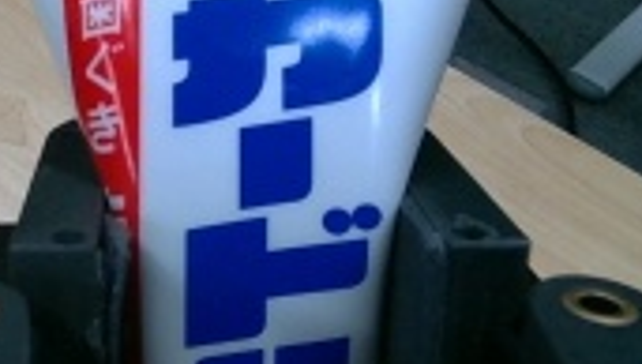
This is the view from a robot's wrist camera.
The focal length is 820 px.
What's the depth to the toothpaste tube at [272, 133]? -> About 7.7 cm
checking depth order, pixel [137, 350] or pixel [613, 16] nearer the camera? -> Pixel [137, 350]
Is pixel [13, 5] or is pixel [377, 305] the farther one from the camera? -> Pixel [13, 5]
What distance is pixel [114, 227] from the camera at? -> About 7.7 cm
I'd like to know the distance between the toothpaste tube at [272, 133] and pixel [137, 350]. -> About 2.7 cm
